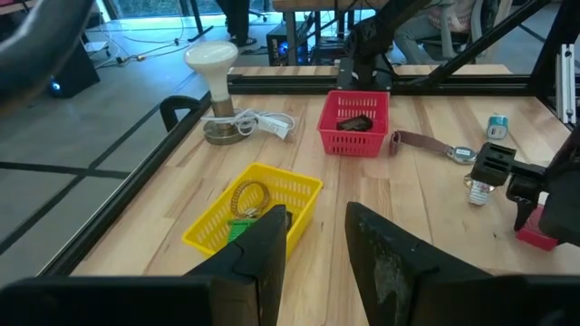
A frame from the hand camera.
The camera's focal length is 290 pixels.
1. Please compare pixel (x=285, y=148) and pixel (x=304, y=215) and say which is nearer to the camera.
pixel (x=304, y=215)
2. Range to pixel (x=200, y=163) in inches? Roughly is fine. Don't use digits.
twenty-one inches
3. Estimate how far from the lens pixel (x=178, y=205) is. [inches] Roughly is fine. Don't use digits.
eighteen inches
